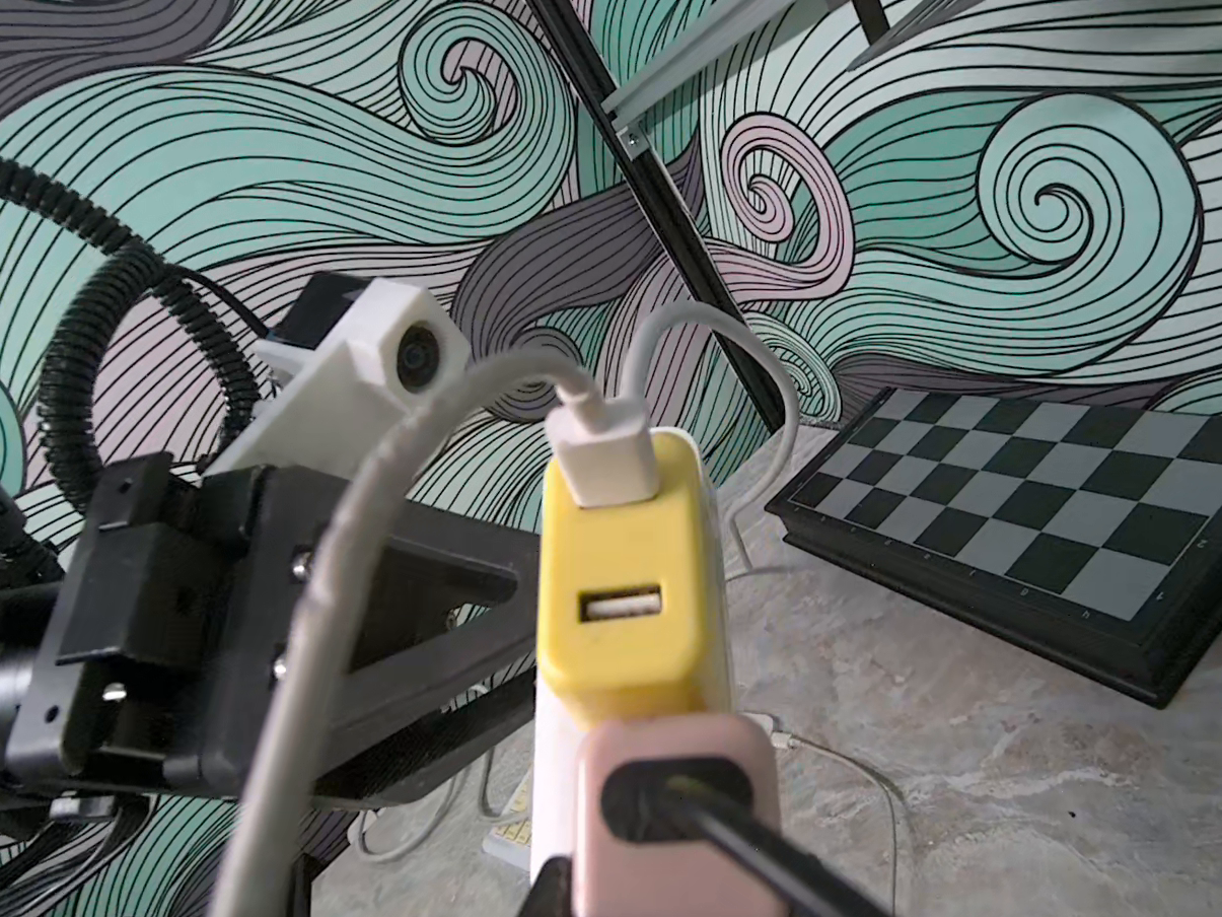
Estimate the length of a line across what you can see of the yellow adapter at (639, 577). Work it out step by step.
Real size ≈ 2.6 cm
Edge pixels: (541, 585), (721, 571)
Apparent size = √((721 - 541)² + (585 - 571)²) = 181 px
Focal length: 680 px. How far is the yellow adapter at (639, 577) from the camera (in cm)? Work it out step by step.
Depth = focal length × real size / apparent size = 680 × 2.6 / 181 = 9.8 cm
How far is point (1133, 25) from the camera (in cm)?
36.0
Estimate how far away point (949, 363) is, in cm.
62.4
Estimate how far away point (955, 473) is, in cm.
53.4
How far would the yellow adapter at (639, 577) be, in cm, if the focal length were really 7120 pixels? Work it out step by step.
Depth = focal length × real size / apparent size = 7120 × 2.6 / 181 = 102.3 cm
